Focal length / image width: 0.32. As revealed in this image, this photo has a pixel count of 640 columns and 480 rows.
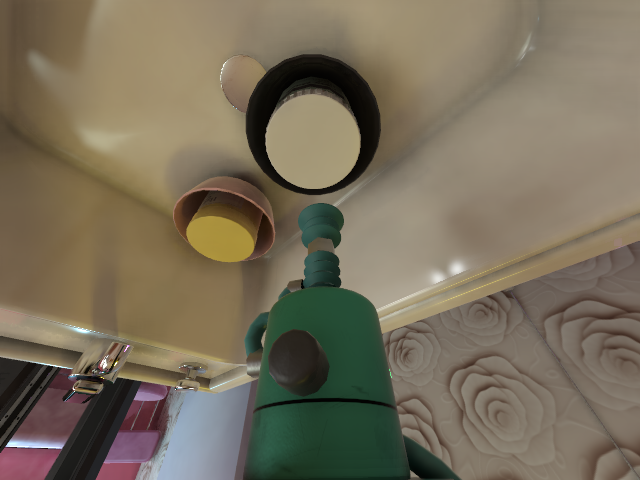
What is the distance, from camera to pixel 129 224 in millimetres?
285

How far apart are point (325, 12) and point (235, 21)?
0.241 feet

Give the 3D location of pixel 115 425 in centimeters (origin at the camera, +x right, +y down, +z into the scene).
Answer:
(-68.5, 62.1, 76.6)

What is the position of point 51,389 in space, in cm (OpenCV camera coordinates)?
(-126.8, 70.6, 108.1)

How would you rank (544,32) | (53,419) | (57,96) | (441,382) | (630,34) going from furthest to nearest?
(53,419)
(441,382)
(57,96)
(544,32)
(630,34)

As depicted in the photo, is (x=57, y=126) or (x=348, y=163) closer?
(x=348, y=163)

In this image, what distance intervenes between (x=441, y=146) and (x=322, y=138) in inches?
5.23

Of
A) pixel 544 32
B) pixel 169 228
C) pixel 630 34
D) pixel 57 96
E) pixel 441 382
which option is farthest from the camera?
pixel 441 382

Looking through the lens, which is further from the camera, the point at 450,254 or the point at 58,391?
the point at 58,391

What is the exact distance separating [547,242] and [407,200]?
0.370 ft

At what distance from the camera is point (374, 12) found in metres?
0.18

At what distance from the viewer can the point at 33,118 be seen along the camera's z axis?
0.774 ft

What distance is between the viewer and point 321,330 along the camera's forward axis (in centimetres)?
6.2

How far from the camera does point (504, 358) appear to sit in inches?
21.65

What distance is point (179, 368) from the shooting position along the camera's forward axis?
0.34 meters

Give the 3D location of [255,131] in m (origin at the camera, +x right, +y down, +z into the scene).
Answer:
(-0.058, -0.097, 0.205)

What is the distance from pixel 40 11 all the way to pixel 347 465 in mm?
348

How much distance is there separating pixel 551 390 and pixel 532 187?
56.9cm

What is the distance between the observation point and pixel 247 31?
0.627 feet

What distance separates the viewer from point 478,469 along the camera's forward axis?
490 millimetres

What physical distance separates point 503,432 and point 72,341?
30.91 inches

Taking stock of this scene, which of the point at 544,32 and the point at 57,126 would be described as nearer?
the point at 544,32

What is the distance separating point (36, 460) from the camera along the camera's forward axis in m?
1.03
